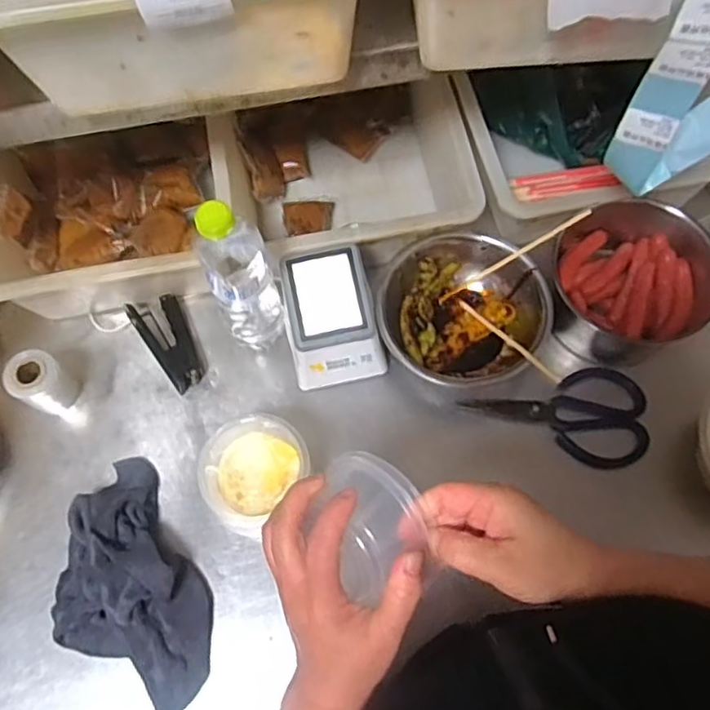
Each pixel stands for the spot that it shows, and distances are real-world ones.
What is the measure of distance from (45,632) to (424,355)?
0.477 m

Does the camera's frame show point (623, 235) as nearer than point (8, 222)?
No

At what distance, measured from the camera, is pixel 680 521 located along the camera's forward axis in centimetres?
69.1

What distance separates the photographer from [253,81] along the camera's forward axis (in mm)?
470

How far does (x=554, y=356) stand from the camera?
720mm

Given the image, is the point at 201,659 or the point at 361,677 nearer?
the point at 361,677

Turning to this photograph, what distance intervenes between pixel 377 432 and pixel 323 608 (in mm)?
327

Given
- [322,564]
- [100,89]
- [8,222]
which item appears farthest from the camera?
[8,222]

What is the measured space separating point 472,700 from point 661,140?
16.74 inches

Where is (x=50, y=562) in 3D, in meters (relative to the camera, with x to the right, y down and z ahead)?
(-0.310, 0.212, 0.633)

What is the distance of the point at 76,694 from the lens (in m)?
0.591

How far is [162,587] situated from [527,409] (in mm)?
411

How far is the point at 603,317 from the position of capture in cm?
70.0

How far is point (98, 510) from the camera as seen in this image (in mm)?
614

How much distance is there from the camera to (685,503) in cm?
68.5

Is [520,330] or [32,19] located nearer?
[32,19]

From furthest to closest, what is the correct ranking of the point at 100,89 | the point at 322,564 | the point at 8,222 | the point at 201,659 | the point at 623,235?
the point at 623,235, the point at 8,222, the point at 201,659, the point at 100,89, the point at 322,564

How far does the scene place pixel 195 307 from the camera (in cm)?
75.6

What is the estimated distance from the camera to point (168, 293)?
2.409ft

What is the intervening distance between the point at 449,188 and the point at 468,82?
0.392 feet

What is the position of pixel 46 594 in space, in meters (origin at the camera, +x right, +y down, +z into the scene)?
(-0.306, 0.238, 0.618)

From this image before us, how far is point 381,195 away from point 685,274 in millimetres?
368

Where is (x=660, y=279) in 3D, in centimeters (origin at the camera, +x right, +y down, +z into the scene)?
(34.1, -8.4, 69.4)
